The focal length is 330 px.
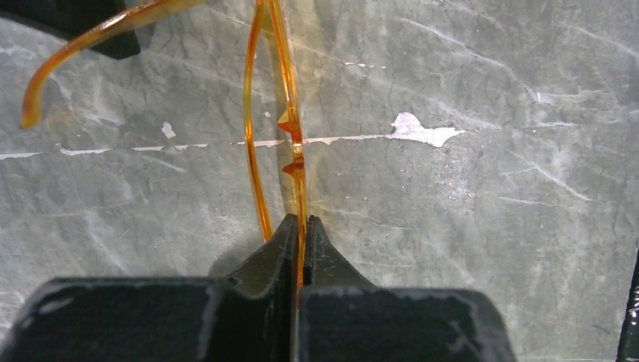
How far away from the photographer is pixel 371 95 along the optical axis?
0.537ft

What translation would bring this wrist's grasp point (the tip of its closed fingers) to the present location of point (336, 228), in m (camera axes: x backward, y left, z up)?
(-0.033, -0.016, -0.008)

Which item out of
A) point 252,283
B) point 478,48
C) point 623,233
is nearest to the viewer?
point 252,283

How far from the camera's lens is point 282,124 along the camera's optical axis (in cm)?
16.9

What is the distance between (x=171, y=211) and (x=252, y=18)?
0.367 ft

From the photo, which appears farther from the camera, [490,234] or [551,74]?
[490,234]

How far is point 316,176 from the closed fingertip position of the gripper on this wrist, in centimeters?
3.4

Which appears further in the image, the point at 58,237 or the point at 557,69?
the point at 58,237

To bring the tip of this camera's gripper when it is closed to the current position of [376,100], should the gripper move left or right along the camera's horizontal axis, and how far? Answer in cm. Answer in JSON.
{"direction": "right", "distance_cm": 3.5}

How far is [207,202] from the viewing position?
7.12 inches

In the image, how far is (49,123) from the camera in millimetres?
173

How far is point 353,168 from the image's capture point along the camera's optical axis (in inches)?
6.83

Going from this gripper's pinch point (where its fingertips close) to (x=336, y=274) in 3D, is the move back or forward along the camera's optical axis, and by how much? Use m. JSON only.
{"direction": "back", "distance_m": 0.069}

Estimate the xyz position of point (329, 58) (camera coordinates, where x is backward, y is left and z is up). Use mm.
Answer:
(-160, -5, 61)

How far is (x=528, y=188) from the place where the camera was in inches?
6.81

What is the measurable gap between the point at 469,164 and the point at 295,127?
93 millimetres

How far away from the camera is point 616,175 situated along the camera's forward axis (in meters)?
0.170

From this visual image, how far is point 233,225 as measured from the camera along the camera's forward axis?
7.24 inches

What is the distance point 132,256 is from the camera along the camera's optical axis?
0.626ft

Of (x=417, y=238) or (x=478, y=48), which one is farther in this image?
(x=417, y=238)

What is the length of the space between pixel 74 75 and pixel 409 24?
0.171 metres

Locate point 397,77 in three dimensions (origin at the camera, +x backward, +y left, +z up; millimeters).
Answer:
(-161, -39, 52)

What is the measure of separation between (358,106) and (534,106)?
0.291ft

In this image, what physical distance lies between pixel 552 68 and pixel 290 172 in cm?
14.0

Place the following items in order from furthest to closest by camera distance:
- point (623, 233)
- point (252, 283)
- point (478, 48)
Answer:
point (623, 233)
point (478, 48)
point (252, 283)

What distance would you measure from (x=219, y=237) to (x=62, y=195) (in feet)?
0.304

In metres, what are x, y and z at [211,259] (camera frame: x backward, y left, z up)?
(-0.190, 0.063, -0.044)
